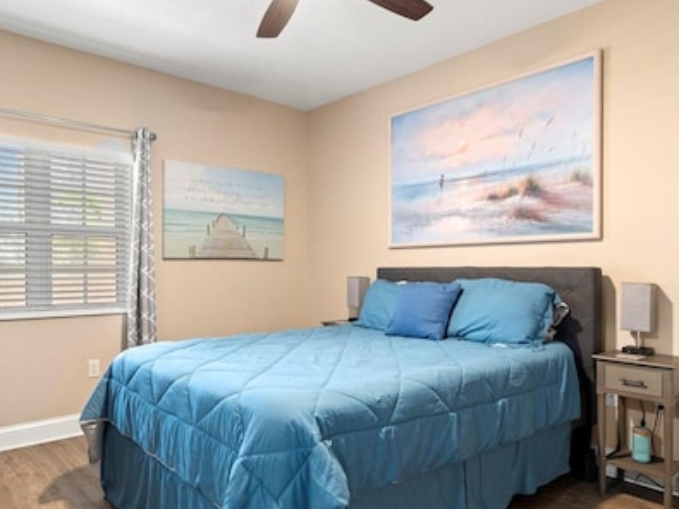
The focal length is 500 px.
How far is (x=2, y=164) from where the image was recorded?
327cm

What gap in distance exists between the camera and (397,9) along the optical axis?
248cm

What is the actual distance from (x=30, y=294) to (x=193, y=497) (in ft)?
7.63

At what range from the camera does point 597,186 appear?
119 inches

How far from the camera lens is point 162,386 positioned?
199 centimetres

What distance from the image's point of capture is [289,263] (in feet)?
16.0

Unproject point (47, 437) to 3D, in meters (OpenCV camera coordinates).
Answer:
(-2.02, 1.27, 3.32)

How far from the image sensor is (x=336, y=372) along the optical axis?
198cm

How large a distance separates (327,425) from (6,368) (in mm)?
2771

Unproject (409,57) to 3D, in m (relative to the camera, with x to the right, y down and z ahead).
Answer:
(0.52, -1.45, 3.79)

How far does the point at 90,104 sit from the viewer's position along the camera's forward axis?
3.66m

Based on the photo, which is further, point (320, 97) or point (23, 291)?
point (320, 97)

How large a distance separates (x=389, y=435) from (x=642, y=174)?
2210mm

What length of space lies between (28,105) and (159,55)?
3.17 feet

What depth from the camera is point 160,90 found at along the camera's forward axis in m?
4.03

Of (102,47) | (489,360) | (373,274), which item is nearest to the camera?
(489,360)

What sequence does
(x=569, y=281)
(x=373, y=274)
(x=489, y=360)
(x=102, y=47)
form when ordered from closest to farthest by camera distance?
(x=489, y=360)
(x=569, y=281)
(x=102, y=47)
(x=373, y=274)

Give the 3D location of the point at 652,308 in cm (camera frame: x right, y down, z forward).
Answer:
(163, 29, 266)

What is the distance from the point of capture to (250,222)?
179 inches

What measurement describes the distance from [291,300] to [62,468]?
2.47 meters

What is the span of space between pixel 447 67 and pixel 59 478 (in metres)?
3.76

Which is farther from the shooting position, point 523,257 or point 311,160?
point 311,160

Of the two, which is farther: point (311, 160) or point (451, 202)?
point (311, 160)
